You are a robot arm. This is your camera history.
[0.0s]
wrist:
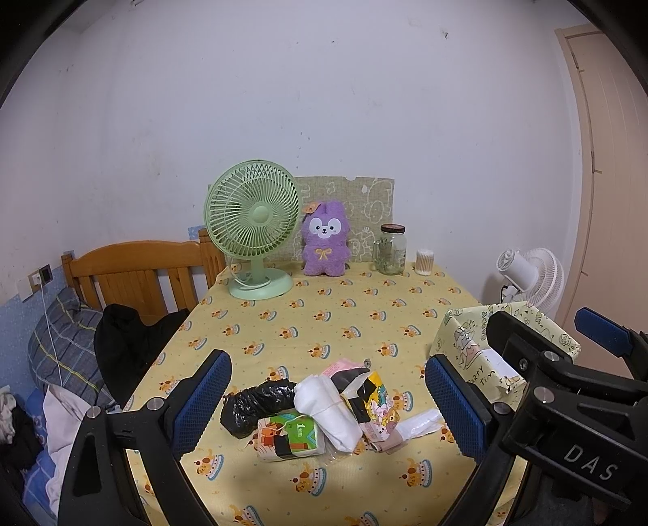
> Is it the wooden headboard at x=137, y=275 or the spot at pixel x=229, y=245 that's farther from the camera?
The wooden headboard at x=137, y=275, I'd say.
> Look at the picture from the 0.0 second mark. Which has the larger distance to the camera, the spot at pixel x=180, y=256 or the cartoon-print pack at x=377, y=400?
The spot at pixel x=180, y=256, I'd say.
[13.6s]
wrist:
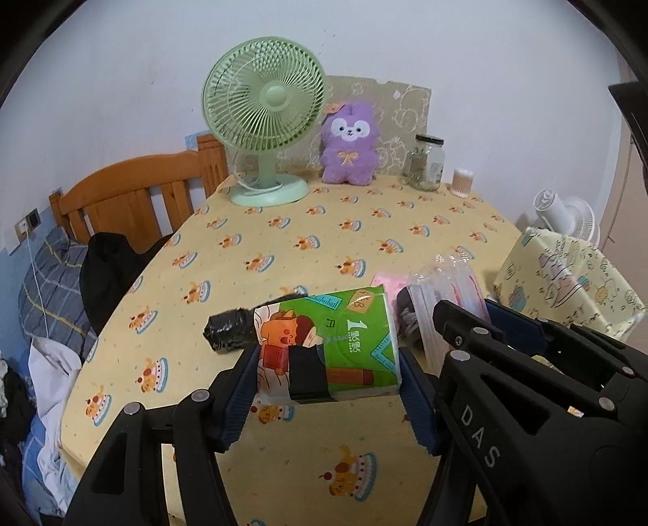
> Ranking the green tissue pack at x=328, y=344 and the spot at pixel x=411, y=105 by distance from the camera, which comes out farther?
The spot at pixel x=411, y=105 lies farther out.
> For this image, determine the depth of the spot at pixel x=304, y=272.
Somewhere near 29.9cm.
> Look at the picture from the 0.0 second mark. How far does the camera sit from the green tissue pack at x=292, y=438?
Estimated at 22.4cm.
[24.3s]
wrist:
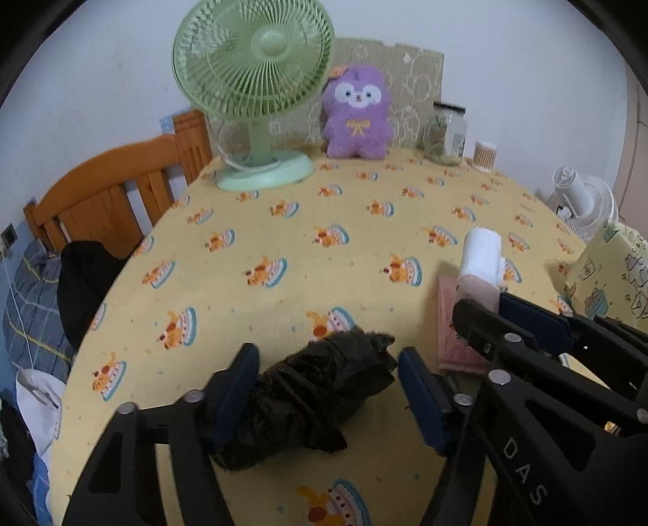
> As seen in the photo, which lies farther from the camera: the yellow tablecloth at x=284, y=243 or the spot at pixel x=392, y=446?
The yellow tablecloth at x=284, y=243 is more distant.
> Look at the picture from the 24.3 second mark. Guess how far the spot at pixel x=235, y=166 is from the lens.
Depth: 32.2cm.
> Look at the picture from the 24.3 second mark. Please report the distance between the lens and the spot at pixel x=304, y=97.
Roughly 28.0cm from the viewpoint.
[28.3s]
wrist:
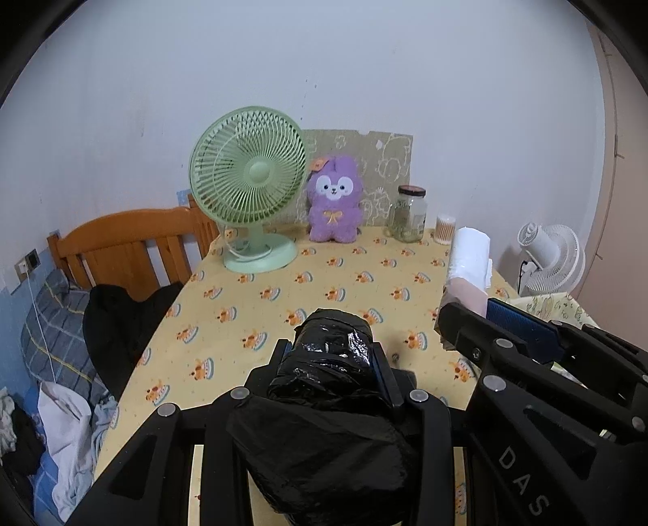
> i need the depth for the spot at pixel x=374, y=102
It's about 52.2cm away.
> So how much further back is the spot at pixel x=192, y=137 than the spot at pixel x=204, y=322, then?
Close to 15.9cm.
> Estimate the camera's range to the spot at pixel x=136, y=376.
The depth is 26.7cm.
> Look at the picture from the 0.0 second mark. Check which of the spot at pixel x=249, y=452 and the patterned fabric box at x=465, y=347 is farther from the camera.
It's the patterned fabric box at x=465, y=347.
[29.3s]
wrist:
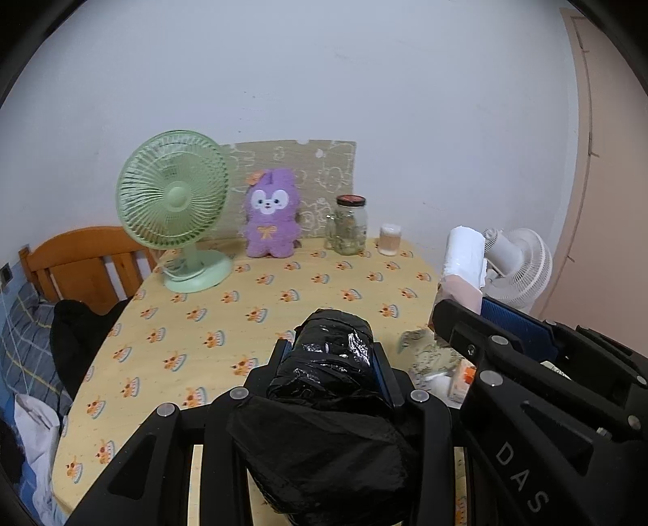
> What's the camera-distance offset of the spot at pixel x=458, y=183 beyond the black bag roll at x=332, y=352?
Roughly 57.1cm.
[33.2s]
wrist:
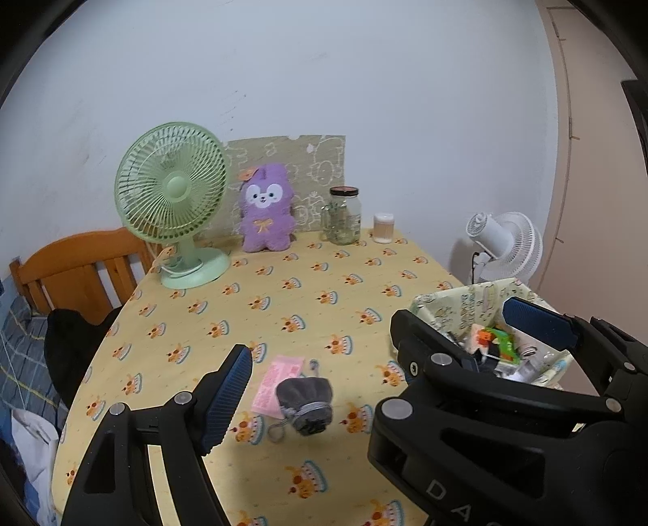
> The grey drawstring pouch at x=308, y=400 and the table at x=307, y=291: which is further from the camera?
It would be the table.
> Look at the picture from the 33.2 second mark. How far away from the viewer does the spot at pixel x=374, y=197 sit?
It's roughly 70.1cm from the lens.
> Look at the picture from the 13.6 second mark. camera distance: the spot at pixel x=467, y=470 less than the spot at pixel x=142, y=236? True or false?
True.
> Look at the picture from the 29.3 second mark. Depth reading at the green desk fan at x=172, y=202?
The depth is 33.5cm.
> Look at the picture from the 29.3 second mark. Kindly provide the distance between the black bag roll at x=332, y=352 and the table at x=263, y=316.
That's roughly 34.5cm.
